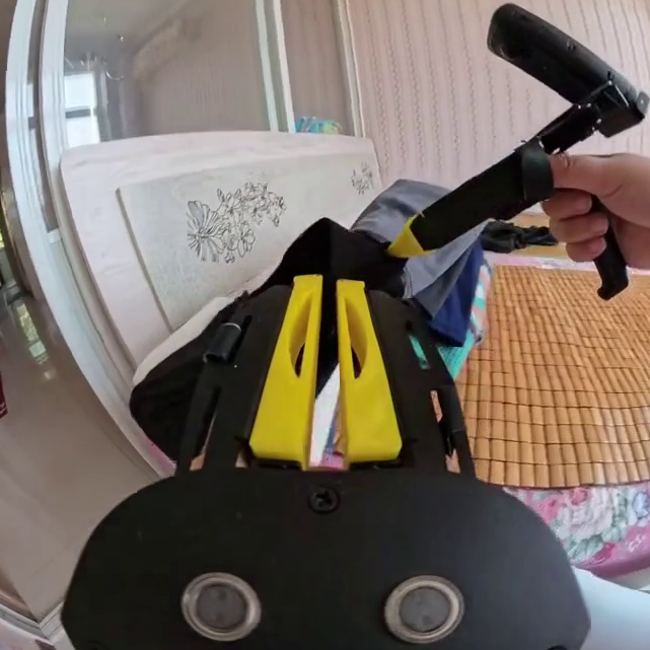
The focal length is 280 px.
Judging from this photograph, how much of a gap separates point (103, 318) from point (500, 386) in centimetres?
83.4

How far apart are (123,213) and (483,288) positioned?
0.754 meters

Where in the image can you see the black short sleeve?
[332, 250]

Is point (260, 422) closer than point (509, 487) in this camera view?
Yes

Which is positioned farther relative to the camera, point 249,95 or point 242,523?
point 249,95

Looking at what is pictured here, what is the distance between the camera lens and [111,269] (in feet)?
1.488

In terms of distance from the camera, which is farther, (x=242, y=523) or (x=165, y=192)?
(x=165, y=192)

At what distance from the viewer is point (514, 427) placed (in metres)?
0.409

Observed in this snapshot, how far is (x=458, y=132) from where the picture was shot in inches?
59.09

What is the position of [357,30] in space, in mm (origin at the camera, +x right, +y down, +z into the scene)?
(214, -2023, 1279)

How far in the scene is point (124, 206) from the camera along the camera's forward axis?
458mm

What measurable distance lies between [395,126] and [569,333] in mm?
1812

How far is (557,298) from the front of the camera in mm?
688

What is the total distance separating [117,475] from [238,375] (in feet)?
4.381

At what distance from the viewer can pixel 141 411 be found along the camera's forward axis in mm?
354

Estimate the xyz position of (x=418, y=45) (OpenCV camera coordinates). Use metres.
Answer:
(0.623, -1.825, 1.220)

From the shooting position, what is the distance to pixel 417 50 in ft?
4.092

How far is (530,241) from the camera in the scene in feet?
3.441
